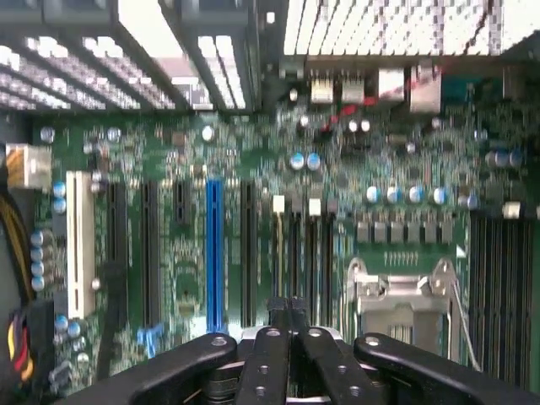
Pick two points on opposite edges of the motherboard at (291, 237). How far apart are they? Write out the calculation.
Physical size: about 27.3 cm
Edge pixels: (32, 256), (473, 224)
Apparent size = sqrt((473 - 32)^2 + (256 - 224)^2) = 442 px
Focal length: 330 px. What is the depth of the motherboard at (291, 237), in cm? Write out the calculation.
Distance = focal length * physical size / apparent size = 330 * 27.3 / 442 = 20.4 cm
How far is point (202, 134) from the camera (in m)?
0.205
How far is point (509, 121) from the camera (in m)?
0.207
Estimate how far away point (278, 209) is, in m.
0.190
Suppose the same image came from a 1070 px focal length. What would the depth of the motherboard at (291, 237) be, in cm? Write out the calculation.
Distance = focal length * physical size / apparent size = 1070 * 27.3 / 442 = 66.1 cm
